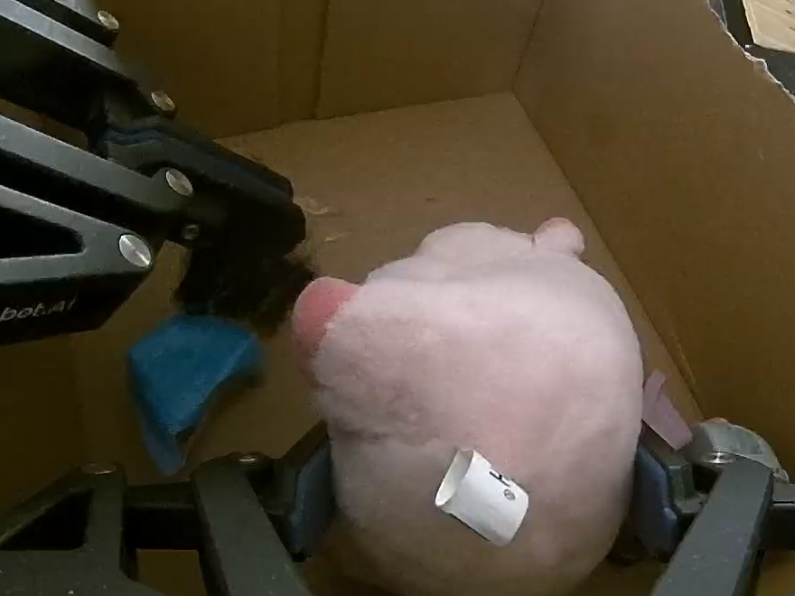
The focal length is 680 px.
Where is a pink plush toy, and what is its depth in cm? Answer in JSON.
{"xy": [491, 344], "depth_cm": 10.5}
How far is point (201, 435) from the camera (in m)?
0.194
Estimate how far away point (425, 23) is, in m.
0.258
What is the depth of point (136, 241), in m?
0.108
